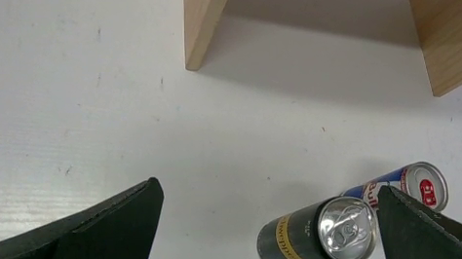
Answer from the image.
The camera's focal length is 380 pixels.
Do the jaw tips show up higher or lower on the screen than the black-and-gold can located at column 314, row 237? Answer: Higher.
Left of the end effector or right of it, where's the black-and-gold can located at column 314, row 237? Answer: Right.
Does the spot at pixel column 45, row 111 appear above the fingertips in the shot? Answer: Yes.
